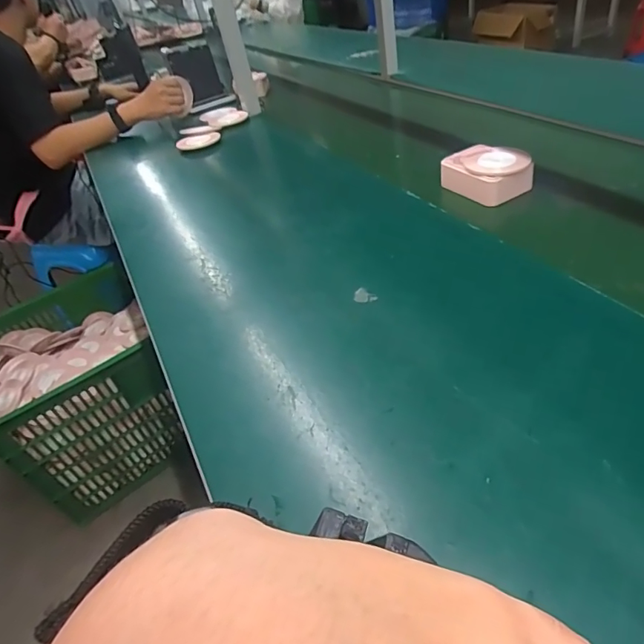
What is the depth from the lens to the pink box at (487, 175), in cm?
73.1
